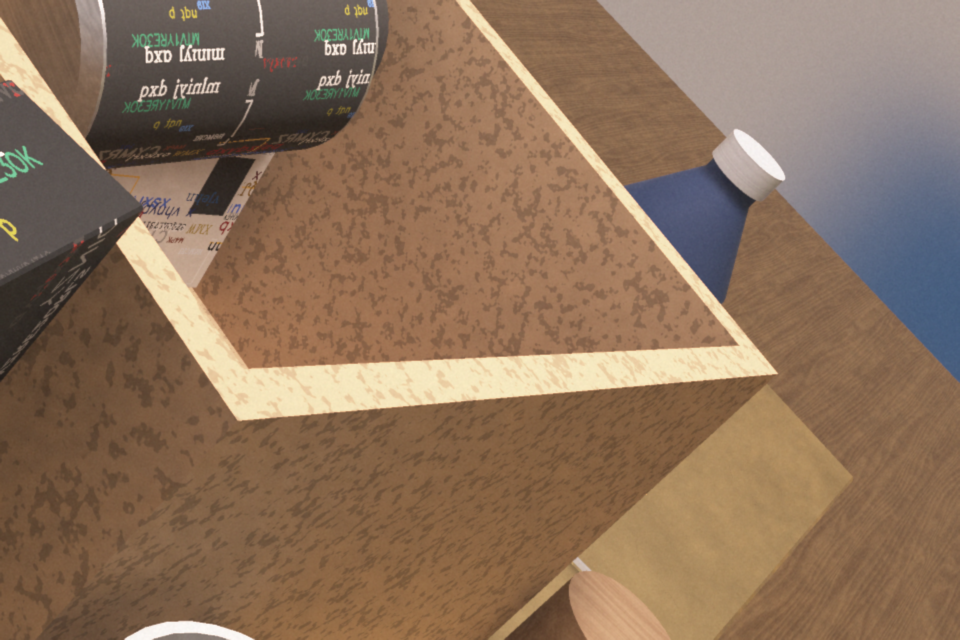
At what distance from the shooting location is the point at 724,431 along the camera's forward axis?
1043 mm

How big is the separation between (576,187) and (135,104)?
0.715ft

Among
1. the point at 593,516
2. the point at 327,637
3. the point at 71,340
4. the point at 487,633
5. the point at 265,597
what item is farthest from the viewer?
the point at 487,633

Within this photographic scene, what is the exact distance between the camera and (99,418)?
0.373 meters

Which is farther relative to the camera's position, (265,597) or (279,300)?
(279,300)

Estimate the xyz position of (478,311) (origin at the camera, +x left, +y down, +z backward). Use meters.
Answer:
(0.001, -0.003, -0.659)

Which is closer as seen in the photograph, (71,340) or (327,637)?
(71,340)

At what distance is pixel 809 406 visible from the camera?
386.5 centimetres

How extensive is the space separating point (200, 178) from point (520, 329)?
0.435 feet

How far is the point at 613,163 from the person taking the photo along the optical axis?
13.579 ft

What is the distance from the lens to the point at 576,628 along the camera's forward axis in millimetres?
641

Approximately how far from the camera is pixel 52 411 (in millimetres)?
380

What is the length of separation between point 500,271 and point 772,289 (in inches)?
146.57

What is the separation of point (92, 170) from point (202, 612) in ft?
0.427

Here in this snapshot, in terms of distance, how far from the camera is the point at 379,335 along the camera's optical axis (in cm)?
68.1

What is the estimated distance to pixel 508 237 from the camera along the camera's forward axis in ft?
2.139

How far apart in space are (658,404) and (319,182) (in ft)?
0.678

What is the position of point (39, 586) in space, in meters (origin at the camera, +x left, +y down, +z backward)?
(0.096, 0.058, -0.382)

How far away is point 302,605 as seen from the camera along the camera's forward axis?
48.6cm

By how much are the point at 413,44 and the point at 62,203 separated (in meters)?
0.346

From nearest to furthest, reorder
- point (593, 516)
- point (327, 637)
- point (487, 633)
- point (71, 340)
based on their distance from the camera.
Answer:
1. point (71, 340)
2. point (327, 637)
3. point (593, 516)
4. point (487, 633)

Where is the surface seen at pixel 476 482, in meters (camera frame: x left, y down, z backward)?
(0.001, 0.046, -0.493)
